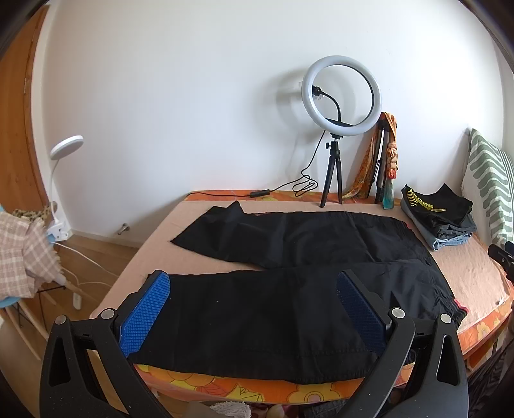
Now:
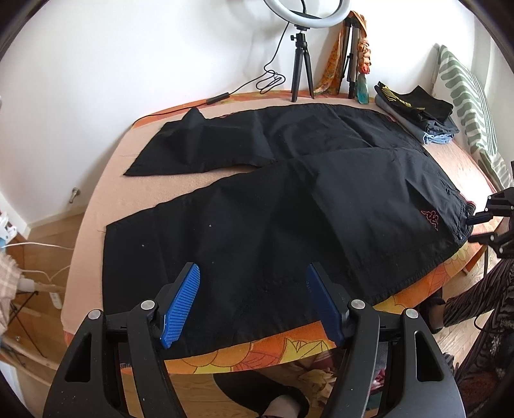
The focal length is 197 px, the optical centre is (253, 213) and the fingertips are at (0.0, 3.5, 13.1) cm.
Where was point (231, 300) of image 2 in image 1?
[212, 349]
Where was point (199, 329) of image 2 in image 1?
[185, 357]
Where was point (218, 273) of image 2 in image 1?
[210, 331]
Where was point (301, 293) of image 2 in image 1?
[256, 359]
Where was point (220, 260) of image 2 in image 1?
[214, 324]
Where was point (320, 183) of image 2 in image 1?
[302, 290]
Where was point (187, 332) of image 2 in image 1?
[177, 357]
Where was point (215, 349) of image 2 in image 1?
[190, 372]
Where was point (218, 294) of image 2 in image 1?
[205, 342]
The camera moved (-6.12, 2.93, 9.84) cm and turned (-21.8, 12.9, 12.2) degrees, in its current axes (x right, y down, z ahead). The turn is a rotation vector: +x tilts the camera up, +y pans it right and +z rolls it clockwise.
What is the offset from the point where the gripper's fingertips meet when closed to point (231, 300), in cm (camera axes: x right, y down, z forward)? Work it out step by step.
In image 1: (212, 349)
Lens distortion: large, but it mostly cancels out here
With the camera's turn undone = (212, 349) rotated by (21.8, -12.9, -12.2) degrees = (194, 271)
Parallax in x = 194 - 231 = -37 px
Pixels from centre = 194 - 253 = -59 px
Depth = (focal length * move right - pixels from centre * move ahead) / parallax = (197 * (-6.12) - (-59) * 9.84) / (-37) = (-1205.64 - (-580.56)) / (-37) = -625.08 / (-37) = 16.9 cm
Right of the camera ≈ -2.0 cm
Down from the camera ≈ 8.1 cm
Offset = (right, down, depth) - fingertips = (-2.0, 8.1, 16.9) - (0.0, 3.5, 13.1) = (-2.0, 4.6, 3.8) cm
Between the fingers? no
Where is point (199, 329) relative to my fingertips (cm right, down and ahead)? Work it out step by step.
In image 1: (185, 357)
Lens distortion: too large to triangulate
Depth ≈ 15.1 cm
Right of the camera ≈ -4.9 cm
Down from the camera ≈ 10.5 cm
Offset = (right, down, depth) - fingertips = (-4.9, 10.5, 15.1) - (0.0, 3.5, 13.1) = (-4.9, 7.0, 2.0) cm
Between the fingers? no
